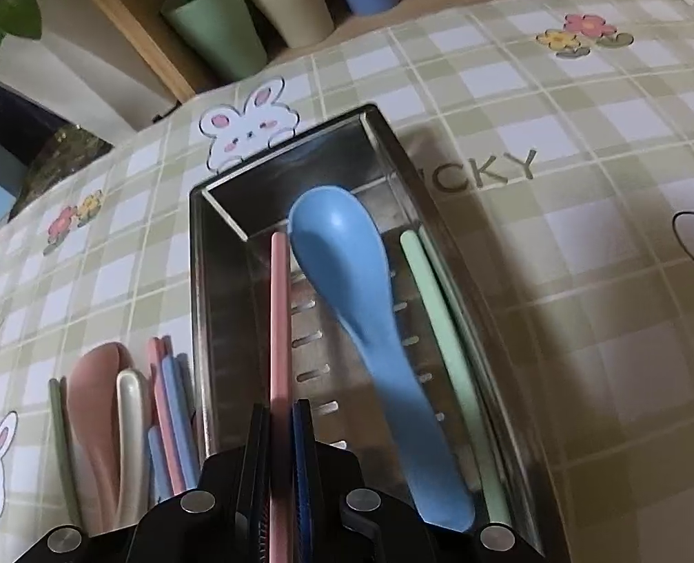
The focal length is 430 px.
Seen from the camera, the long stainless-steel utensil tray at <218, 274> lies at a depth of 17 centimetres.
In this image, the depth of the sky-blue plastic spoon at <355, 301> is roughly 16 centimetres.
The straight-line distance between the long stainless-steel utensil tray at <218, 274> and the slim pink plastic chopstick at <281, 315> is 5 centimetres.
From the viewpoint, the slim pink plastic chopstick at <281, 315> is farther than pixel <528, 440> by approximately 4 centimetres.
